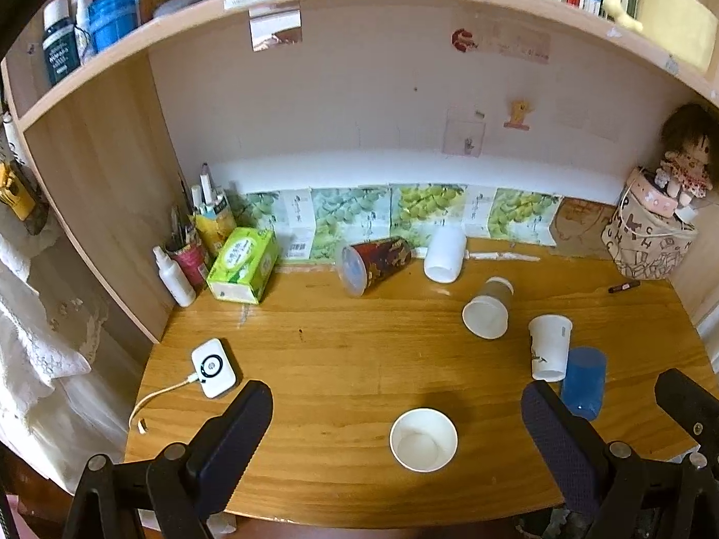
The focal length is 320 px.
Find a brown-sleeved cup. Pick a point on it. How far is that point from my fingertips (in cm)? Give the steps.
Where the fingertips would meet: pixel (393, 378), depth ≈ 13.1 cm
Brown-sleeved cup: pixel (488, 307), depth ≈ 45.8 cm
Ahead = object depth - fingertip depth = 45.8 - 13.1 = 32.7 cm
Right of the fingertips ≈ 14.2 cm
Down from the fingertips ≈ -1.6 cm
Distance = √(ahead² + right² + down²) = √(32.7² + 14.2² + (-1.6)²) = 35.7 cm
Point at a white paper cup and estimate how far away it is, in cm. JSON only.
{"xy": [424, 439], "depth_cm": 33.1}
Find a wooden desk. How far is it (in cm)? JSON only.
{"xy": [331, 343], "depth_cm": 47.7}
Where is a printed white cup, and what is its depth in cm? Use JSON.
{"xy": [549, 348], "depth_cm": 41.3}
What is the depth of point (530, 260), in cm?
60.0
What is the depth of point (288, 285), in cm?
54.5
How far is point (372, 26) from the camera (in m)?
0.342
